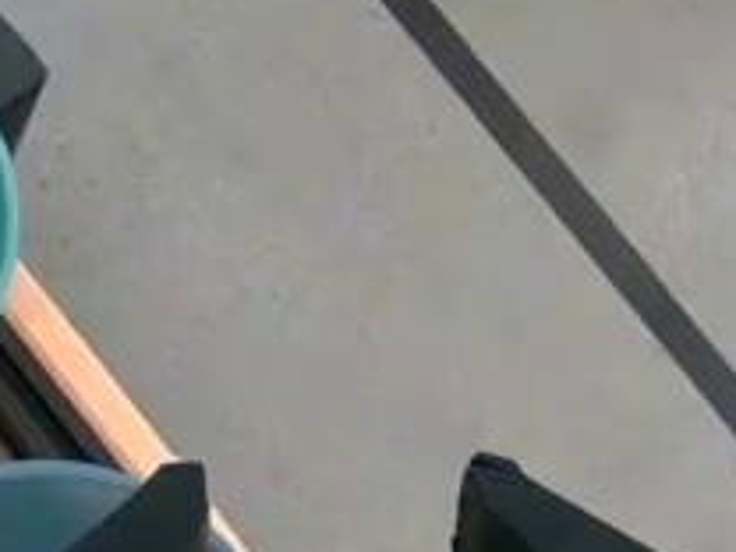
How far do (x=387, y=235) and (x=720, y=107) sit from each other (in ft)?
2.186

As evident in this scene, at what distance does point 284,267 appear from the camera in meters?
1.399

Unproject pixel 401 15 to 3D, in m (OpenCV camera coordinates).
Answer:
(0.040, -0.360, 1.619)

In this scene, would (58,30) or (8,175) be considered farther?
(58,30)

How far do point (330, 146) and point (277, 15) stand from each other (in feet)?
0.634

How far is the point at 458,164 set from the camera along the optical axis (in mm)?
1575

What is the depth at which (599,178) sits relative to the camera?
168.4cm

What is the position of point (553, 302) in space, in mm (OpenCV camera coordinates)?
(240, 36, 1569)

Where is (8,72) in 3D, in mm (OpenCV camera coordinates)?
(-248, -140, 770)

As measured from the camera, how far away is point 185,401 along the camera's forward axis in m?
1.281

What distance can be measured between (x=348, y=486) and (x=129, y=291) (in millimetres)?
340

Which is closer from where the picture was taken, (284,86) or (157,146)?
(157,146)

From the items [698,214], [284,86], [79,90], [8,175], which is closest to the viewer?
[8,175]

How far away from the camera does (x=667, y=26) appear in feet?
6.109

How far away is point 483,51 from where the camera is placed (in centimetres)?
166.7

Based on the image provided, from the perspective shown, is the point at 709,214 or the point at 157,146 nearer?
the point at 157,146

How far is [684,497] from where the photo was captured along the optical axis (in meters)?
1.557

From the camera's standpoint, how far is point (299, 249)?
141.5cm

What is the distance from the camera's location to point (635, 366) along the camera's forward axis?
1597 mm

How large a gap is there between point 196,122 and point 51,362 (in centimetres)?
110.2

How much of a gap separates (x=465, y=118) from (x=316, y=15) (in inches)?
9.74

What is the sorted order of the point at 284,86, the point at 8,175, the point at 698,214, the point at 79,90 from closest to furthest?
the point at 8,175 < the point at 79,90 < the point at 284,86 < the point at 698,214

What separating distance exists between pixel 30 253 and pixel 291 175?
355mm
